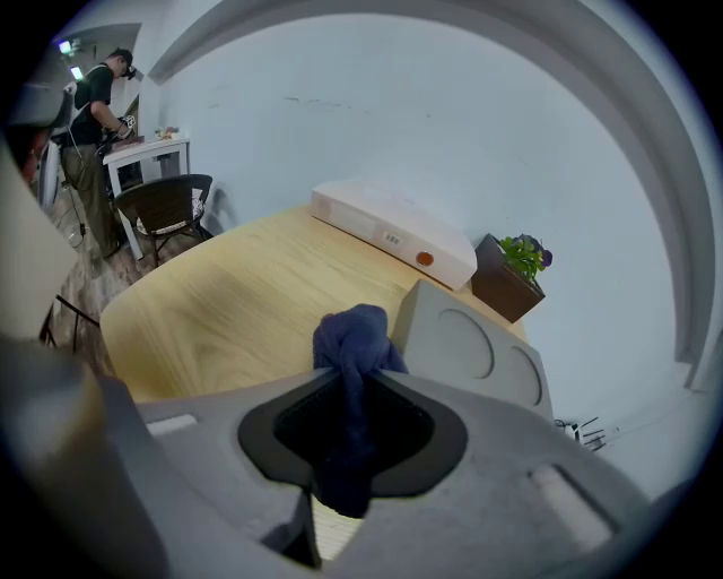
**Question:** please estimate depth for the dark blue cloth
[inches]
**Answer:** approx. 4.0 inches

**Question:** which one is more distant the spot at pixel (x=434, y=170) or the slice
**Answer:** no slice in this image

